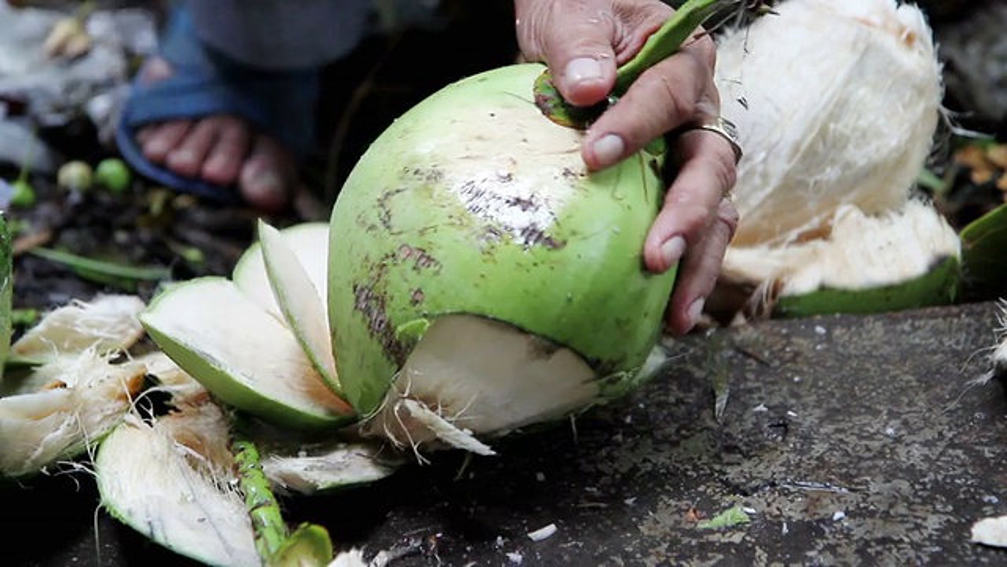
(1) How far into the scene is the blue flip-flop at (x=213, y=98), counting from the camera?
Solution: 111.6 cm
